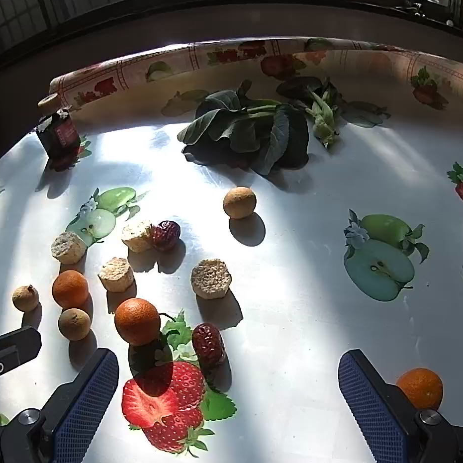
In image pixels, stepping by dx = x of the small orange located at (x=420, y=386) minus x of the date located at (x=207, y=343) moves you which way, left or right? Answer: right
To bring the small orange located at (x=420, y=386) into the middle of the view after focusing on the date located at (x=207, y=343), should I tell the operator to pan left or right? Answer: right
